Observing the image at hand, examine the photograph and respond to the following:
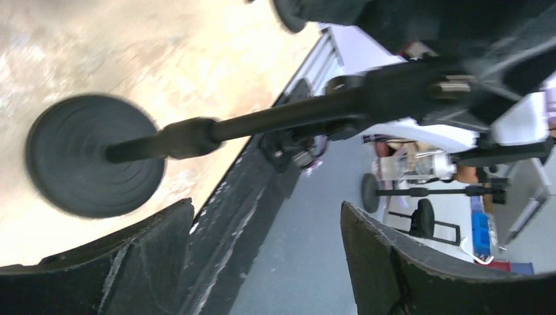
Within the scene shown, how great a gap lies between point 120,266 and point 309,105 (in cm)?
9.4

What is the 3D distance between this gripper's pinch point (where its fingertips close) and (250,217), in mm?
253

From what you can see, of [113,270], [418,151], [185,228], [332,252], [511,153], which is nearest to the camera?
[113,270]

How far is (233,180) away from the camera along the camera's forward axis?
0.378 meters

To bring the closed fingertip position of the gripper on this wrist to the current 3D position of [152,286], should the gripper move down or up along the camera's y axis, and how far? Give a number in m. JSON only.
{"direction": "down", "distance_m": 0.021}

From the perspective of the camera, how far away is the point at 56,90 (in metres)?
0.227

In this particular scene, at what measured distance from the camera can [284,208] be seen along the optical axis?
0.459 m

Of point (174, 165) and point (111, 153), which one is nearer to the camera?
point (111, 153)

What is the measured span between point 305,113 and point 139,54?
0.240 m

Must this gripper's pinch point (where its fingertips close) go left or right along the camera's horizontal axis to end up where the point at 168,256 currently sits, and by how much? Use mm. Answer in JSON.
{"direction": "left", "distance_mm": 38}

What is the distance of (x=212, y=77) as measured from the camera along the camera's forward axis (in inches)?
14.41

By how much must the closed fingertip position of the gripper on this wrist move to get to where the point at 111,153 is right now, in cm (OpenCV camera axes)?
(-13.6, -3.0, 8.8)

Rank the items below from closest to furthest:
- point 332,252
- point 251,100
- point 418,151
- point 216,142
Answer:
1. point 216,142
2. point 251,100
3. point 332,252
4. point 418,151

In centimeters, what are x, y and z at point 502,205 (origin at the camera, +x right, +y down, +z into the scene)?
(51.1, 10.6, 64.7)

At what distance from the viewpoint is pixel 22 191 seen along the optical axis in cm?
20.6

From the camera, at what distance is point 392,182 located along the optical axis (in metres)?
0.858

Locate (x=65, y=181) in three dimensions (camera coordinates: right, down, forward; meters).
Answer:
(-0.169, 0.017, 0.217)

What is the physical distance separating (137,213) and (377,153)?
751mm

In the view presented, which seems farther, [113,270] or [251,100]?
[251,100]

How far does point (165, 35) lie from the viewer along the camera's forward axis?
315mm

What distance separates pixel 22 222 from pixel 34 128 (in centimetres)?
7.0

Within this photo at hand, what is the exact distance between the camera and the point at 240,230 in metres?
0.376

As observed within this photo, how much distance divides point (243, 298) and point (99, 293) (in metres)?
0.334

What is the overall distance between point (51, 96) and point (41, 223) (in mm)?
100

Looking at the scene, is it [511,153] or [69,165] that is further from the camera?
[511,153]

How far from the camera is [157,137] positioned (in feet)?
0.602

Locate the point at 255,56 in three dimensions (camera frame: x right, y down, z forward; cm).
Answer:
(-4.3, -16.4, 44.5)
